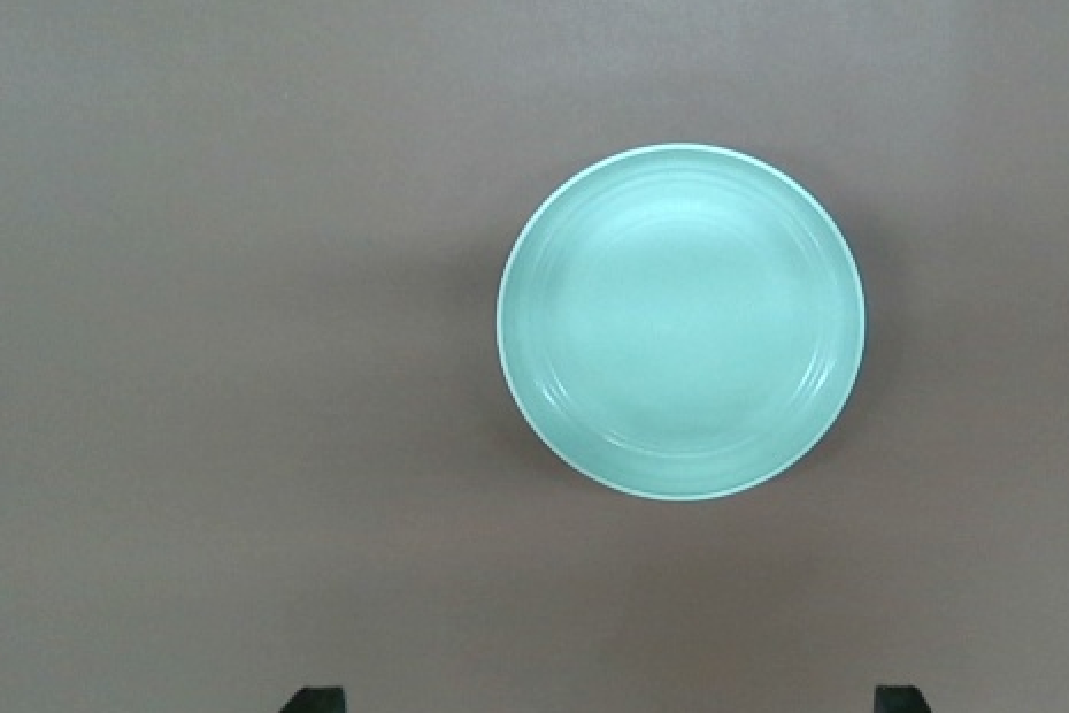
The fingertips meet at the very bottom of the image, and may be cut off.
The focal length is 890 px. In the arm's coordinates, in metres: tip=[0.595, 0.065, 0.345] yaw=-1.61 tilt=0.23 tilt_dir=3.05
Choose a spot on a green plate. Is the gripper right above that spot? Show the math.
Green plate: at (686, 311)
Spot straight below the gripper: (657, 283)
Gap right in the picture: about 0.016 m
Gap up in the picture: about -0.016 m
Picture right, in the arm's axes = (cos(yaw), sin(yaw)) = (cos(-1.61), sin(-1.61)) = (-0.039, -0.999)
Picture up, in the arm's axes = (-sin(yaw), cos(yaw)) = (0.999, -0.039)
Move = gap right * picture right + gap up * picture up = 0.016 * (-0.039, -0.999) + (-0.016) * (0.999, -0.039) = (-0.017, -0.015) m
Goal = tip + move = (0.595, 0.065) + (-0.017, -0.015) = (0.578, 0.050) m
Distance to move = sqrt((-0.017)^2 + (-0.015)^2) = 0.023 m
Lined up (within 0.02 m)? 0.023 >= 0.02, so no
